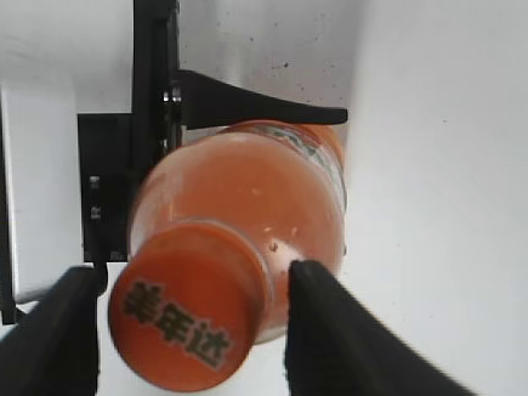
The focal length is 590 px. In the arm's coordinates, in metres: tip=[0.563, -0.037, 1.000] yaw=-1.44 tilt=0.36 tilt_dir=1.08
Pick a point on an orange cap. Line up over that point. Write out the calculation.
Orange cap: pixel (189, 298)
Spot straight below the gripper: (194, 306)
Gap right in the image: about 0.004 m
Gap up in the image: about 0.009 m
Image right, in the arm's axes = (cos(yaw), sin(yaw)) = (cos(-1.44), sin(-1.44)) = (0.130, -0.991)
Image up, in the arm's axes = (-sin(yaw), cos(yaw)) = (0.991, 0.130)
Move = gap right * image right + gap up * image up = 0.004 * (0.130, -0.991) + 0.009 * (0.991, 0.130) = (0.009, -0.003) m
New position = tip + move = (0.563, -0.037) + (0.009, -0.003) = (0.572, -0.040) m
Distance to move = sqrt(0.009^2 + (-0.003)^2) = 0.009 m
Lined up to begin with (within 0.02 m)? 0.009 < 0.02, so yes
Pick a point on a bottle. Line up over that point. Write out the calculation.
Bottle: pixel (247, 201)
Spot straight below the gripper: (194, 306)
Gap right in the image: about 0.009 m
Gap up in the image: about 0.019 m
Image right, in the arm's axes = (cos(yaw), sin(yaw)) = (cos(-1.44), sin(-1.44)) = (0.130, -0.991)
Image up, in the arm's axes = (-sin(yaw), cos(yaw)) = (0.991, 0.130)
Move = gap right * image right + gap up * image up = 0.009 * (0.130, -0.991) + 0.019 * (0.991, 0.130) = (0.020, -0.006) m
New position = tip + move = (0.563, -0.037) + (0.020, -0.006) = (0.583, -0.043) m
Distance to move = sqrt(0.020^2 + (-0.006)^2) = 0.021 m
Lined up to begin with (within 0.02 m)? 0.021 >= 0.02, so no
